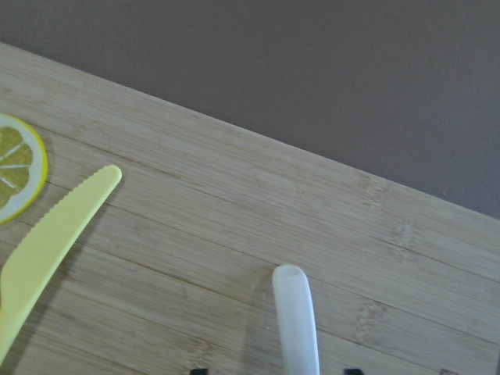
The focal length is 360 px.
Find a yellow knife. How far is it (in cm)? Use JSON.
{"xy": [32, 263], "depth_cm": 16.6}
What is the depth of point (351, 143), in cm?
21.4
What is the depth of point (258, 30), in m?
0.226
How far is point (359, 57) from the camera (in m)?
0.228
